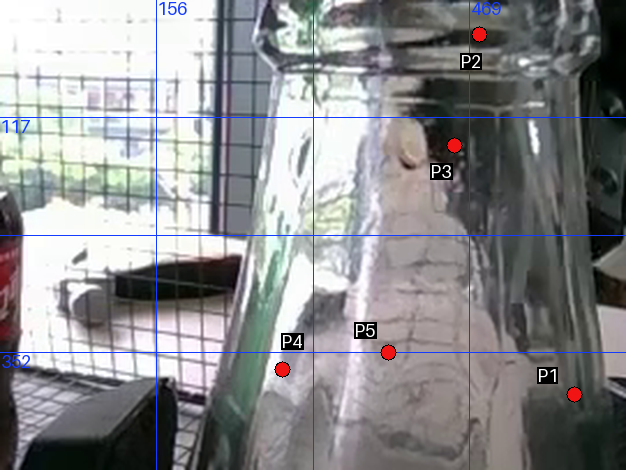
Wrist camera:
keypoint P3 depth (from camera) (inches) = 3
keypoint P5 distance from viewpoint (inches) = 3
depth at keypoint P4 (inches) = 3
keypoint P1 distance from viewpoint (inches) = 3
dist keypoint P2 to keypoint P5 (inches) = 1
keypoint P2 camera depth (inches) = 3
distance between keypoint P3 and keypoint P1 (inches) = 1
